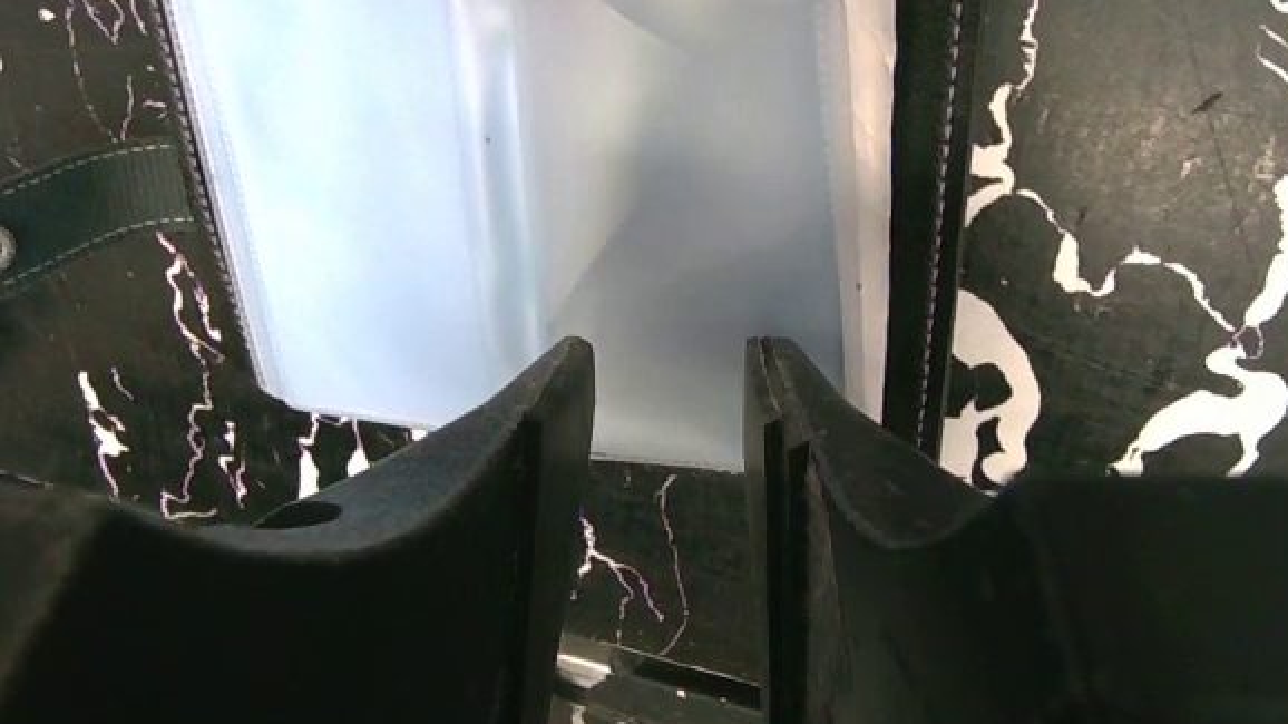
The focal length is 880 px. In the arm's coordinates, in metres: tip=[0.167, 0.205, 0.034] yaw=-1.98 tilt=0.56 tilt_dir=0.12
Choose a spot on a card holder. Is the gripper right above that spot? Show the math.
Card holder: pixel (473, 150)
Going straight down, the gripper lands at: (687, 322)
Offset right in the picture ≈ -0.040 m
Offset up in the picture ≈ 0.029 m
Picture right, in the arm's axes = (cos(yaw), sin(yaw)) = (cos(-1.98), sin(-1.98)) = (-0.398, -0.917)
Picture up, in the arm's axes = (-sin(yaw), cos(yaw)) = (0.917, -0.398)
Move = offset right × picture right + offset up × picture up = -0.040 × (-0.398, -0.917) + 0.029 × (0.917, -0.398) = (0.043, 0.025) m
New position = tip + move = (0.167, 0.205) + (0.043, 0.025) = (0.210, 0.230) m
Distance to move = √(0.043² + 0.025²) = 0.050 m
Lined up (within 0.02 m)? 0.050 ≥ 0.02, so no
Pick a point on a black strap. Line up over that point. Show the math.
Black strap: pixel (72, 206)
Going straight down, the gripper lands at: (687, 322)
Offset right in the picture ≈ -0.124 m
Offset up in the picture ≈ 0.013 m
Picture right, in the arm's axes = (cos(yaw), sin(yaw)) = (cos(-1.98), sin(-1.98)) = (-0.398, -0.917)
Picture up, in the arm's axes = (-sin(yaw), cos(yaw)) = (0.917, -0.398)
Move = offset right × picture right + offset up × picture up = -0.124 × (-0.398, -0.917) + 0.013 × (0.917, -0.398) = (0.061, 0.109) m
New position = tip + move = (0.167, 0.205) + (0.061, 0.109) = (0.228, 0.314) m
Distance to move = √(0.061² + 0.109²) = 0.125 m
Already lined up (within 0.02 m)? 0.125 ≥ 0.02, so no
